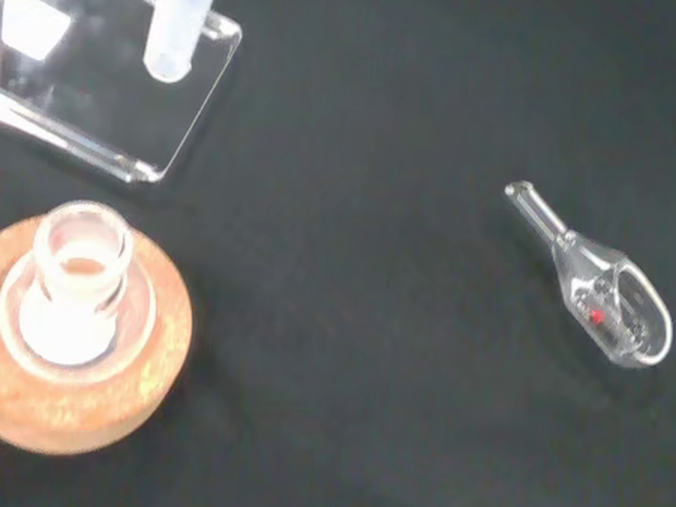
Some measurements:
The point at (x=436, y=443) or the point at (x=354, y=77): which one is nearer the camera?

the point at (x=436, y=443)

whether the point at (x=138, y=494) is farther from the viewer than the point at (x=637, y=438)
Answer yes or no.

no

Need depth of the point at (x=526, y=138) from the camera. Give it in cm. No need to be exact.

about 47 cm

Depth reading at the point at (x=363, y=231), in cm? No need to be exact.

about 41 cm

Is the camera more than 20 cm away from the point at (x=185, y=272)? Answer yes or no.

yes

